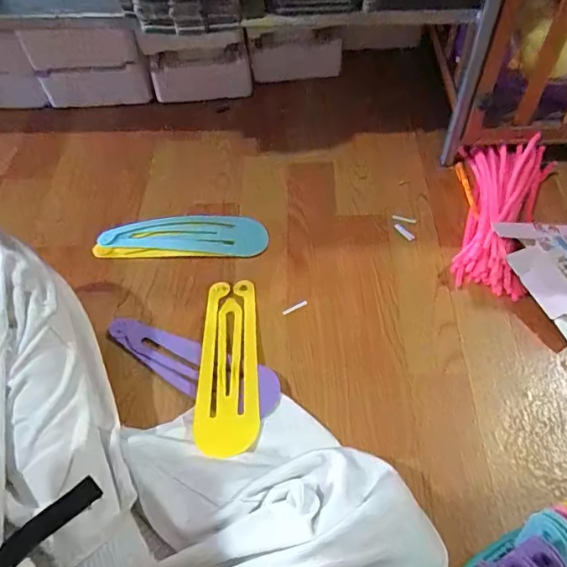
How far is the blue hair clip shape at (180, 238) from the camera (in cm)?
77.4
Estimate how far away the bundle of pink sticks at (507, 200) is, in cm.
78.5
